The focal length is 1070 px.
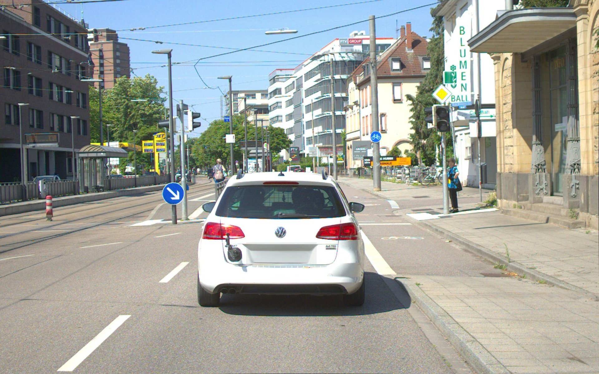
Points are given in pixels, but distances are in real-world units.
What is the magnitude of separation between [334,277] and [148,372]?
8.50ft

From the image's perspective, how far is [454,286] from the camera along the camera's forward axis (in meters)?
12.7

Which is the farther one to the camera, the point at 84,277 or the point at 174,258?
the point at 174,258

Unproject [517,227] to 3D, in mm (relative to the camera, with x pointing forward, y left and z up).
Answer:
(22358, -4606, -922)

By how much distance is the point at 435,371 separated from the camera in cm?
794

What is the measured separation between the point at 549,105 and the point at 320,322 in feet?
62.4

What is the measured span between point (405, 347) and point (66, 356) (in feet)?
9.26

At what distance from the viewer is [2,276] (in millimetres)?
15601

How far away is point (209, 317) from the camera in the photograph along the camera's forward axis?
35.2 ft

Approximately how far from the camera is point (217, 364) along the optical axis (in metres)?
8.24

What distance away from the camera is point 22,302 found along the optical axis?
484 inches

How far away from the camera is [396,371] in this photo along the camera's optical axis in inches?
314

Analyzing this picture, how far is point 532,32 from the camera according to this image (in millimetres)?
23375

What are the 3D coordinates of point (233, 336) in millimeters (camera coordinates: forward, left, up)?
(9737, 579, -1391)

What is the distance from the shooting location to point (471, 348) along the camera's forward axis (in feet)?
27.8

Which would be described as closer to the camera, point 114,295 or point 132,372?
point 132,372

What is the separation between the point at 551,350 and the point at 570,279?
543 cm

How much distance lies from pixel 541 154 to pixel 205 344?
1990 centimetres

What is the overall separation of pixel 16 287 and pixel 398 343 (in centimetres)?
656

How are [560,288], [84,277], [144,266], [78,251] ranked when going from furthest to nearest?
[78,251]
[144,266]
[84,277]
[560,288]

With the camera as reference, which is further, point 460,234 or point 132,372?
point 460,234

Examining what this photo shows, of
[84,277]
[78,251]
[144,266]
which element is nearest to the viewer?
[84,277]

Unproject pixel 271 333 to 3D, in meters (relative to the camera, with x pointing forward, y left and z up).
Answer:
(9.74, 0.24, -1.36)
